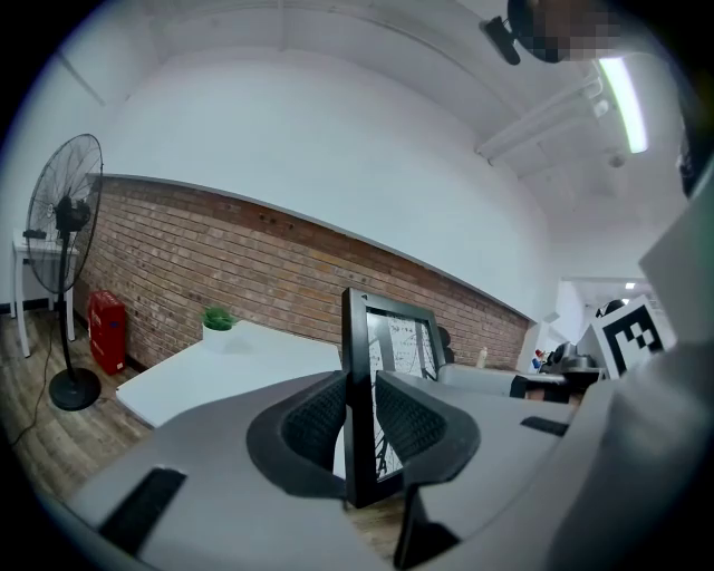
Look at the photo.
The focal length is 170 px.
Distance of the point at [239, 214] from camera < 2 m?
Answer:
yep
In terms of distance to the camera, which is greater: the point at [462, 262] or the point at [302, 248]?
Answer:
point at [462, 262]
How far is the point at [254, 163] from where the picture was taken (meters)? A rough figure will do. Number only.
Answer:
0.73
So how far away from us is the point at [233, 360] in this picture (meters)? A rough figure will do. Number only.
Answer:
0.47
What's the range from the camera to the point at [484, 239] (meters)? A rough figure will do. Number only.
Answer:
1.21
